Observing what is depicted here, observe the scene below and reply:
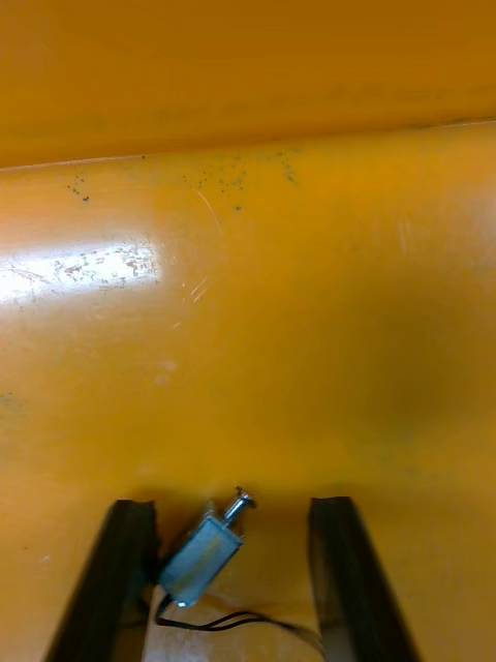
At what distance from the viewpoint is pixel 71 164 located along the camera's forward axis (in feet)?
0.332

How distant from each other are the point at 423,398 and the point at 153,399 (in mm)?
69

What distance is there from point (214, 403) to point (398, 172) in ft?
0.247

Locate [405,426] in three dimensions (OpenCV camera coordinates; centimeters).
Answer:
(4.3, 2.7, 10.5)

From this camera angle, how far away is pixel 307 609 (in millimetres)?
105

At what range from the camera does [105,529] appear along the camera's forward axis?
8.8cm

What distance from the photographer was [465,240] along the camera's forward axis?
10.4 cm

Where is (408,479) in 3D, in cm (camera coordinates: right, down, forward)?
(4.4, 4.1, 10.5)

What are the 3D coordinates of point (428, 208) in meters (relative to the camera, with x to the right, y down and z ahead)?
(0.049, -0.029, 0.103)

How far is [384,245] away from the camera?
103 millimetres

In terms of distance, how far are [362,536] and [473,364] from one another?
0.053 m

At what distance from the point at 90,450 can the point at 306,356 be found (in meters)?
0.060

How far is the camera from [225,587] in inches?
4.10

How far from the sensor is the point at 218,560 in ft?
0.313

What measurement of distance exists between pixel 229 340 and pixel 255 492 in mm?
40

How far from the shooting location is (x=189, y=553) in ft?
0.311

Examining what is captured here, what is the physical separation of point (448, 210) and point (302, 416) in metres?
0.065

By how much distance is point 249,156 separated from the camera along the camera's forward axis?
10.2 cm
